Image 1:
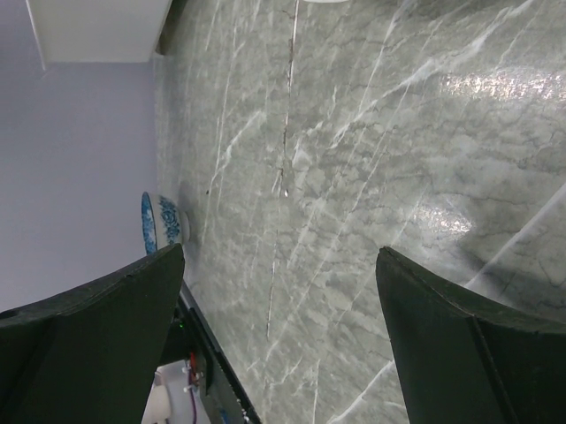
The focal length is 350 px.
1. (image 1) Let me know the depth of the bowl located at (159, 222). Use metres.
In camera coordinates, the bowl located at (159, 222) has a depth of 0.479 m.
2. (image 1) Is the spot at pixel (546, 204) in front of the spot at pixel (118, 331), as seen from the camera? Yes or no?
No.
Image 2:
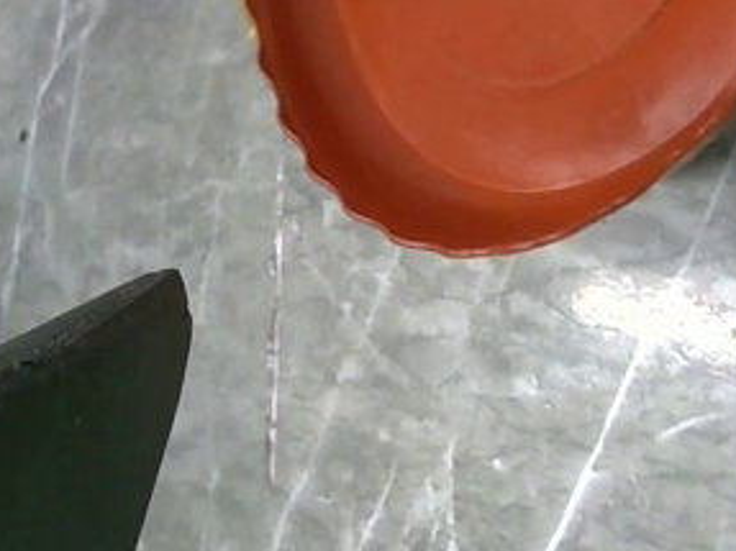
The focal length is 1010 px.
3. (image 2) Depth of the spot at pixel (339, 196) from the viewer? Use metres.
From where the picture was taken, the spot at pixel (339, 196) is about 0.226 m away.
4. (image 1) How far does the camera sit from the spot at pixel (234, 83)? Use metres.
The camera sees the spot at pixel (234, 83) at a depth of 0.337 m.
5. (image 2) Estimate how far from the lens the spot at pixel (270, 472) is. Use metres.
In camera coordinates, the spot at pixel (270, 472) has a depth of 0.335 m.
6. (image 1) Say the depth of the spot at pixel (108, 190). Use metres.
The spot at pixel (108, 190) sits 0.708 m from the camera.
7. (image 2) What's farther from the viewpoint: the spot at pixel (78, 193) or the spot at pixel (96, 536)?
Between the spot at pixel (78, 193) and the spot at pixel (96, 536), the object deeper in the scene is the spot at pixel (78, 193).
